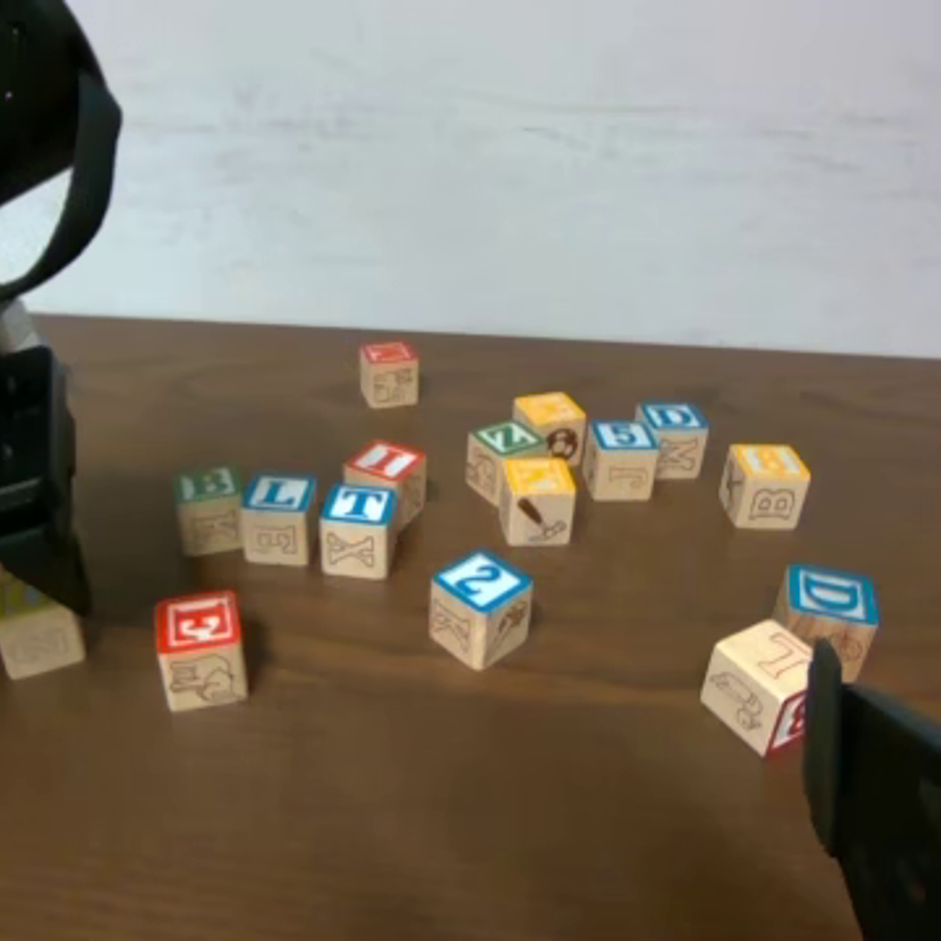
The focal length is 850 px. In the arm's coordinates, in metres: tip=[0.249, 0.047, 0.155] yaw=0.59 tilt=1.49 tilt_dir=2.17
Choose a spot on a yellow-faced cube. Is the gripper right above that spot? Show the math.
Yellow-faced cube: at (534, 500)
Spot straight below the gripper: below the image
Offset right in the image ≈ 0.066 m
Offset up in the image ≈ 0.268 m
Image right, in the arm's axes = (cos(yaw), sin(yaw)) = (cos(0.59), sin(0.59)) = (0.831, 0.556)
Image up, in the arm's axes = (-sin(yaw), cos(yaw)) = (-0.556, 0.831)
Move = offset right × image right + offset up × image up = 0.066 × (0.831, 0.556) + 0.268 × (-0.556, 0.831) = (-0.094, 0.259) m
Goal = tip + move = (0.249, 0.047) + (-0.094, 0.259) = (0.155, 0.306) m
Length of the move = √((-0.094)² + 0.259²) = 0.276 m
Lined up (within 0.02 m)? 0.276 ≥ 0.02, so no
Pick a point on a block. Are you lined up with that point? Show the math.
Block: at (482, 589)
Spot straight below the gripper: below the image
Offset right in the image ≈ 0.035 m
Offset up in the image ≈ 0.197 m
Image right, in the arm's axes = (cos(yaw), sin(yaw)) = (cos(0.59), sin(0.59)) = (0.831, 0.556)
Image up, in the arm's axes = (-sin(yaw), cos(yaw)) = (-0.556, 0.831)
Move = offset right × image right + offset up × image up = 0.035 × (0.831, 0.556) + 0.197 × (-0.556, 0.831) = (-0.080, 0.183) m
Goal = tip + move = (0.249, 0.047) + (-0.080, 0.183) = (0.169, 0.230) m
Length of the move = √((-0.080)² + 0.183²) = 0.200 m
Lined up (within 0.02 m)? 0.200 ≥ 0.02, so no
